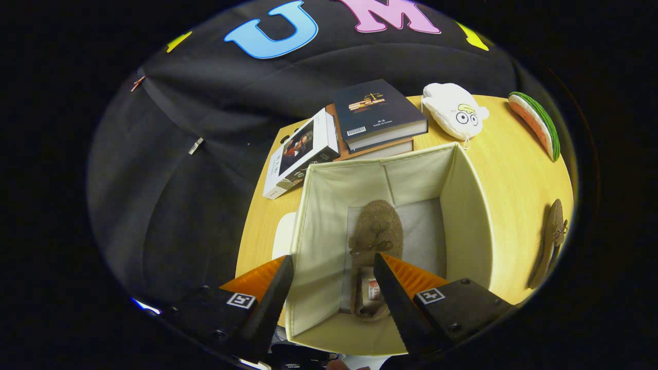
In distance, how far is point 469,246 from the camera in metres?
0.13

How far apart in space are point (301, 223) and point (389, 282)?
11.9cm

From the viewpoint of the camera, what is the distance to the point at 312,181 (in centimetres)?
22.1

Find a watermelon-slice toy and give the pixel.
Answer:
(537, 123)

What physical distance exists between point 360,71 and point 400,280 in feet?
2.40

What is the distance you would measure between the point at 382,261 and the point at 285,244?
0.32 meters

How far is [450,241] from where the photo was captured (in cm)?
21.1

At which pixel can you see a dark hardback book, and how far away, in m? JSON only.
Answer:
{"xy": [378, 110], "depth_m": 0.312}

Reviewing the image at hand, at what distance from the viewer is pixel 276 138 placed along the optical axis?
696 mm

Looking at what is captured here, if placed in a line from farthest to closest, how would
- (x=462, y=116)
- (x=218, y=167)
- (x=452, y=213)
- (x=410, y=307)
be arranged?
(x=218, y=167), (x=462, y=116), (x=452, y=213), (x=410, y=307)

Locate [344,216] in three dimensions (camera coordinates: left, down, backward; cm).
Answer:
(-1.9, 5.5, -32.0)

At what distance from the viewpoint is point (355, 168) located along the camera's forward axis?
0.713 ft

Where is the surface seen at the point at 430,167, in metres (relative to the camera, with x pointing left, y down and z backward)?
(-0.127, -0.036, -0.196)

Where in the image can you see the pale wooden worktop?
(519, 169)

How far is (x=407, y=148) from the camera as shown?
1.038 ft

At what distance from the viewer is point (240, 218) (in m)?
0.82

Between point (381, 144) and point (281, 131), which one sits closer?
point (381, 144)

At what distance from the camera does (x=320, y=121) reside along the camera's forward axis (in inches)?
15.10

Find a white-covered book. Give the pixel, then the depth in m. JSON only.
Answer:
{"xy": [300, 154], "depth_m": 0.379}

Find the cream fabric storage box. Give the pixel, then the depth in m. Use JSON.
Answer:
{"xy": [468, 216], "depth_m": 0.146}

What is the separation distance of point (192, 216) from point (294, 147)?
64.3cm

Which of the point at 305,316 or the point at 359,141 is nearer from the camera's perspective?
the point at 305,316
